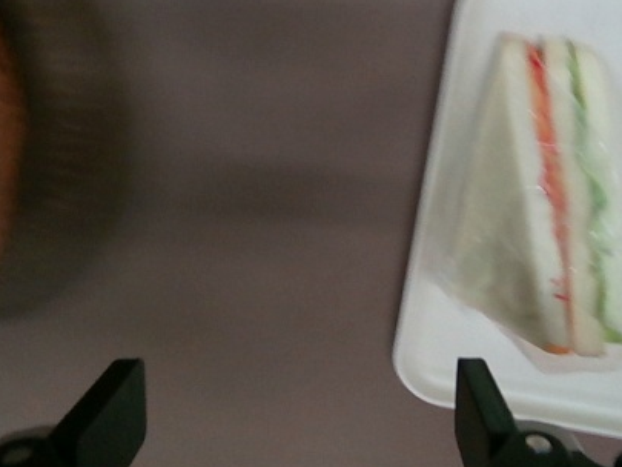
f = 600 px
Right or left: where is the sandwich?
right
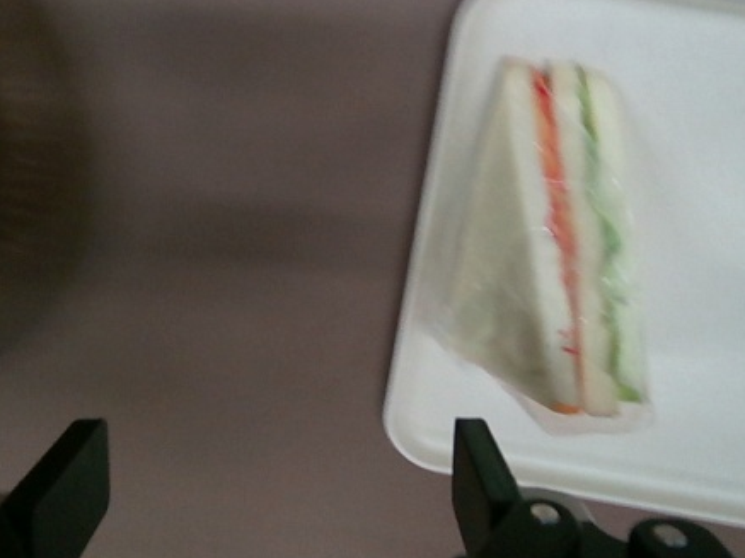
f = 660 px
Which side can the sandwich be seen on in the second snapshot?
right
